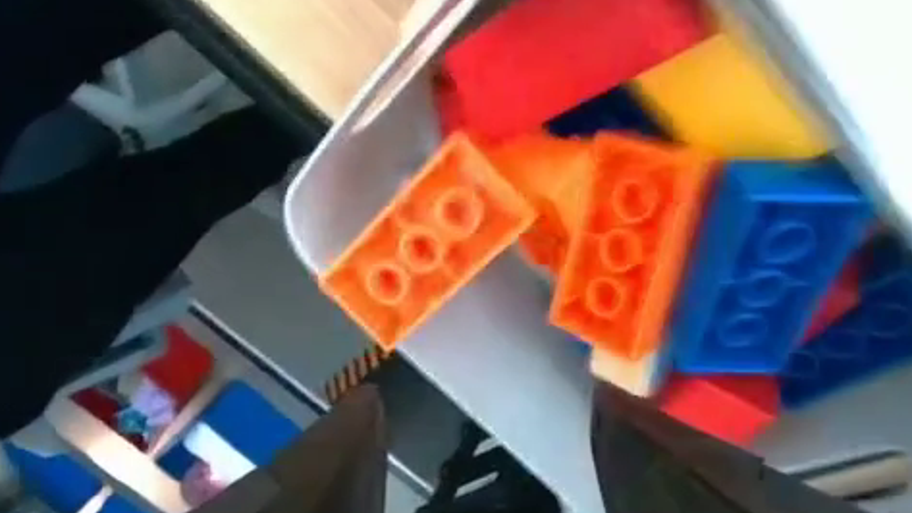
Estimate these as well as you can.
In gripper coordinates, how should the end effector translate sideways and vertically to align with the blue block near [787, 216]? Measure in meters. Move the gripper 0.080m right and 0.021m up.
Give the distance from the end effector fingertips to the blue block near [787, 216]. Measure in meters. Approximately 0.106m.
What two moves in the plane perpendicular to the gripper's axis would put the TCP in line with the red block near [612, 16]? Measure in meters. It's 0.029m right and 0.068m up.
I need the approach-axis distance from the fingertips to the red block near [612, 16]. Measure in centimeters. Roughly 6.2cm ahead of the tips.
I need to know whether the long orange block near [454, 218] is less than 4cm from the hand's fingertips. no
